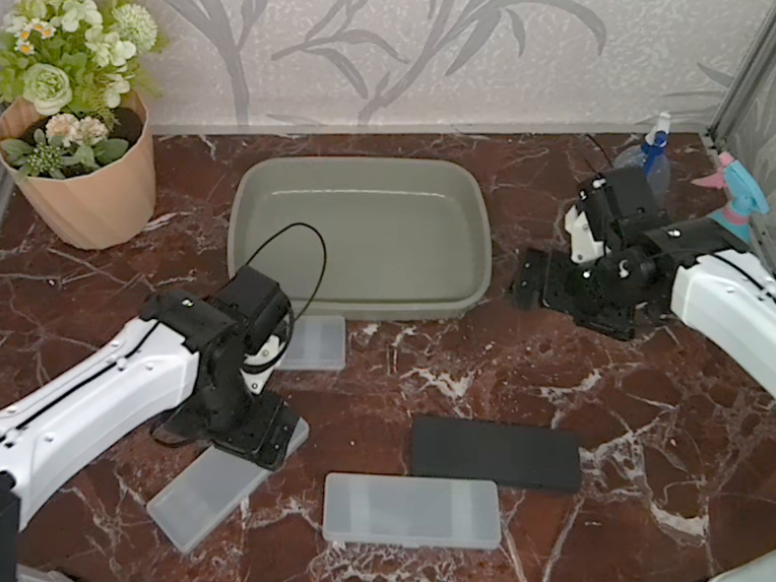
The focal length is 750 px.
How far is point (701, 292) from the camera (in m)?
0.584
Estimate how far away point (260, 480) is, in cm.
86.3
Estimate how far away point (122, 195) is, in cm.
96.2
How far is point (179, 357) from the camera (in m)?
0.571
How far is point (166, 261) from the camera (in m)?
1.072
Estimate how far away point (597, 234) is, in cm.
72.1
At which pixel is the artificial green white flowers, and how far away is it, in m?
(69, 57), 0.919 m
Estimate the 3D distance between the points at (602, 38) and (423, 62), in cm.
27.6
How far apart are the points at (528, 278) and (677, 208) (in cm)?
46.8
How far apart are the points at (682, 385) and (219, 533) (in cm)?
59.7
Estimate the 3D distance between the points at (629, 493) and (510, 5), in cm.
67.3
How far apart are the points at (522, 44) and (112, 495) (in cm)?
84.8
